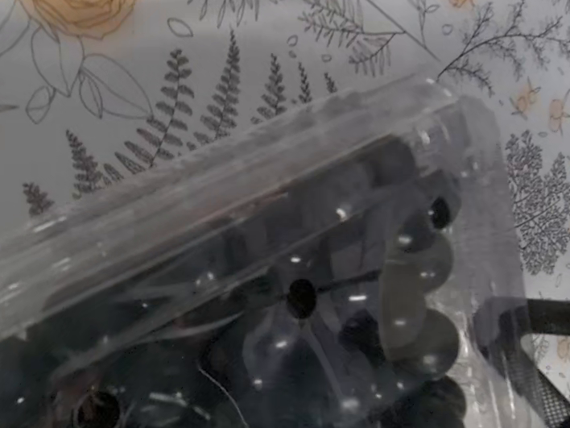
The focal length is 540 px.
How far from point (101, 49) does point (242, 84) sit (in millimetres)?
52

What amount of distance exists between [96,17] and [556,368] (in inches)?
11.72

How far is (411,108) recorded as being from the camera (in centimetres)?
25.1

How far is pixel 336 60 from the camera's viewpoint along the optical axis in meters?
0.224

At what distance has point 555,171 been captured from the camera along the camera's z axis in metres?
0.324

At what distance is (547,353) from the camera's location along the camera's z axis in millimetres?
325

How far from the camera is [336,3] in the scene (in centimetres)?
22.5

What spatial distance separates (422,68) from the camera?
0.256 metres

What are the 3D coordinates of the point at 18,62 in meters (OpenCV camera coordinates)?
(-0.074, -0.039, 0.146)

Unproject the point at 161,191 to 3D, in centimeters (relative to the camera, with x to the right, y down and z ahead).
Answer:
(-4.0, -0.6, 17.4)

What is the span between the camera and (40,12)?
151mm

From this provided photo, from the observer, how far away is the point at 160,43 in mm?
176

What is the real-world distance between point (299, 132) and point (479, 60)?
110mm

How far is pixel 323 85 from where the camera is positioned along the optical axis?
22.0 centimetres

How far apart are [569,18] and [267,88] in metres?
0.197

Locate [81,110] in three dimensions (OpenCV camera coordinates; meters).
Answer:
(-0.060, -0.028, 0.157)
